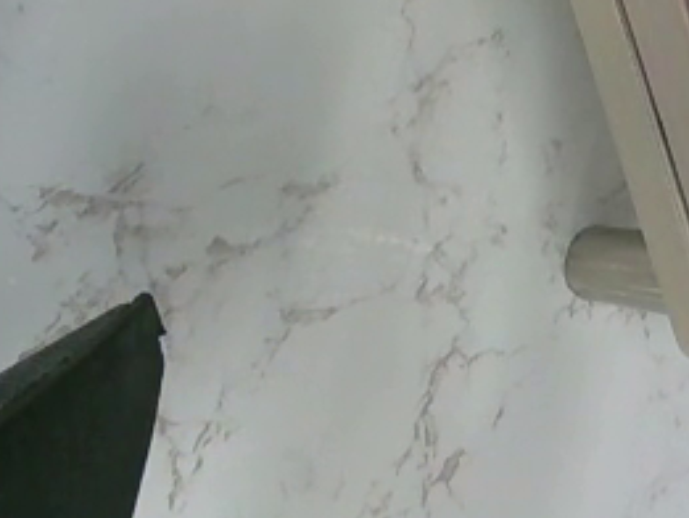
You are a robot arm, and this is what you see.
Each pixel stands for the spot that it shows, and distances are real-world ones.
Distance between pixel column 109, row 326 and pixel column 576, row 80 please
Best guess: 0.216 m.
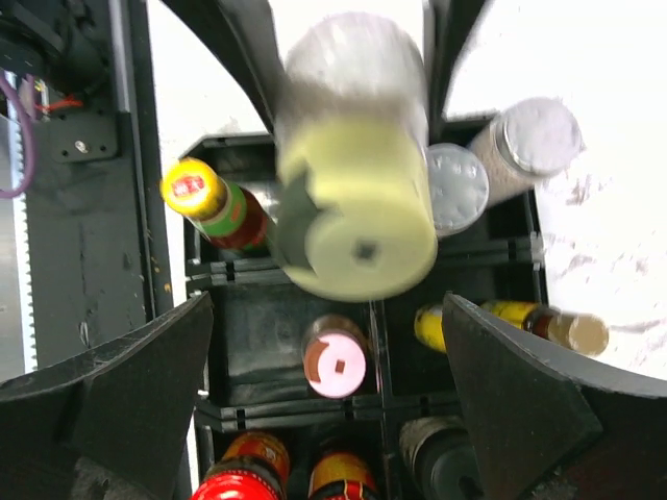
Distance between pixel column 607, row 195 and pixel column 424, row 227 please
Best guess: 0.426 m.
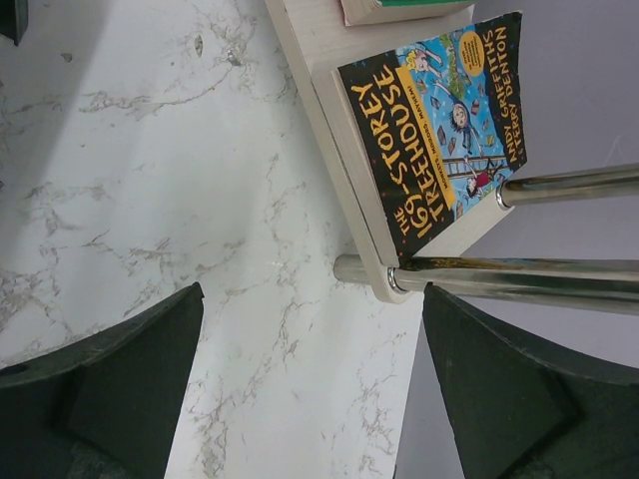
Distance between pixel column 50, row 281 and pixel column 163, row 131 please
Best guess: 0.111 m.
